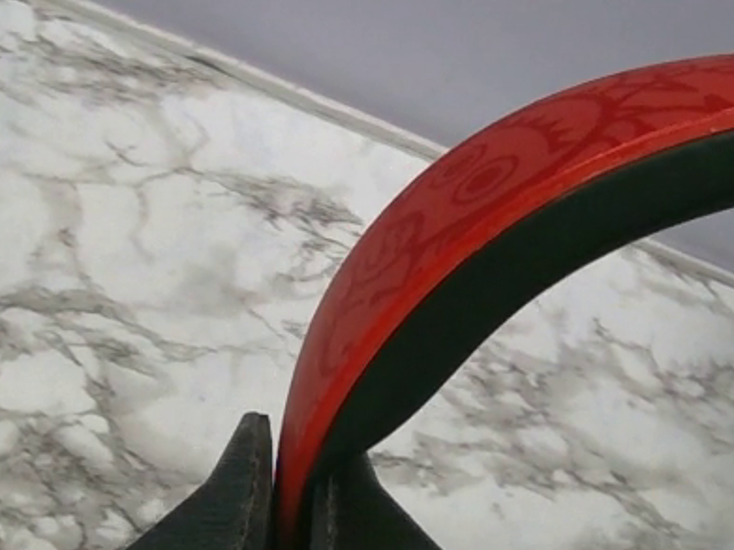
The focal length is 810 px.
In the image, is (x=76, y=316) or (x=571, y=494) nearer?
(x=76, y=316)

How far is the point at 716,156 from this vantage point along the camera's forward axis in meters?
0.10

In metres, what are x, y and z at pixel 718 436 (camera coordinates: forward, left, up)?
(0.657, -0.284, -0.132)

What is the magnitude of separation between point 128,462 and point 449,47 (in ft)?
1.12

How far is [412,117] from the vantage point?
2.074 ft

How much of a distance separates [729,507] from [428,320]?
630 millimetres

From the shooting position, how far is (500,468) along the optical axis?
0.57 meters

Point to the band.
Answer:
(592, 169)

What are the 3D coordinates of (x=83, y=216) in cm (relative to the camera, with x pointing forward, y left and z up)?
(51.5, 18.1, 3.6)

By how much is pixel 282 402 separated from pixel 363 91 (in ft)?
0.80

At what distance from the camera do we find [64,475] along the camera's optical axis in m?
0.46

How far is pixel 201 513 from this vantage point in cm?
9.2

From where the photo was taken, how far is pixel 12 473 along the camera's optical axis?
0.45 meters

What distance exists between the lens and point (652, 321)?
2.205 feet

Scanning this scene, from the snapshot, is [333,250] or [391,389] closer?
[391,389]

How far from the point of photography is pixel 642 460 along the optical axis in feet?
2.03

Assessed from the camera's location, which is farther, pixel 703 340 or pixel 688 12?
pixel 703 340

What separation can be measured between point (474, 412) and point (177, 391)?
0.21m
